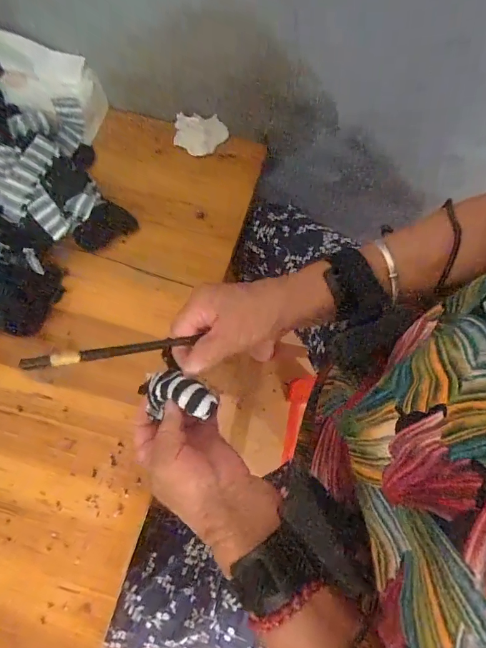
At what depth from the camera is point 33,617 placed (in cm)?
40.4

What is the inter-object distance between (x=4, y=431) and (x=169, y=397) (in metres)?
0.274

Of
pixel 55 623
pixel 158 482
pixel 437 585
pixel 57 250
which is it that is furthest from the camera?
pixel 57 250

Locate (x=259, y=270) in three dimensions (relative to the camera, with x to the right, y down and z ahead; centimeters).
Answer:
(2.4, -7.9, 57.2)

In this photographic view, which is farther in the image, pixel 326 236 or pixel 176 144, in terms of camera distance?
pixel 176 144

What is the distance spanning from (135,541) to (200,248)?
0.373m

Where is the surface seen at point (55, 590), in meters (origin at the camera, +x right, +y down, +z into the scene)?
(-0.199, 0.283, 0.413)

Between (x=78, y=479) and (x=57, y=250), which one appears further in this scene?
(x=57, y=250)

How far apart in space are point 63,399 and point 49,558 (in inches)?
6.72

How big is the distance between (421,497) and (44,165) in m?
0.540

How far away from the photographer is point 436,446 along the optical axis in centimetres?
21.6

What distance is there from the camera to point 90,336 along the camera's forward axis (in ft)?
1.645

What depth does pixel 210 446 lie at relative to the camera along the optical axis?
0.314 metres

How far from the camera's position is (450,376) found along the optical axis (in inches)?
9.44

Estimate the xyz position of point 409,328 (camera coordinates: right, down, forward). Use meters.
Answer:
(0.131, 0.004, 0.306)

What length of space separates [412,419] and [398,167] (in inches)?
18.23

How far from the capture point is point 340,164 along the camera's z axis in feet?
1.992

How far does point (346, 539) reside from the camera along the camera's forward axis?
264 mm

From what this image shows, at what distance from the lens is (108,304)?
0.519 meters

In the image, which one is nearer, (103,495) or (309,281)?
(309,281)

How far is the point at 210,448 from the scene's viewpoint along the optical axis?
0.312 meters

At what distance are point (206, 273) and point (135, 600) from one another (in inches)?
15.33

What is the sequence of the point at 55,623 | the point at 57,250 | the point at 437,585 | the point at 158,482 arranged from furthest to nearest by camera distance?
1. the point at 57,250
2. the point at 55,623
3. the point at 158,482
4. the point at 437,585
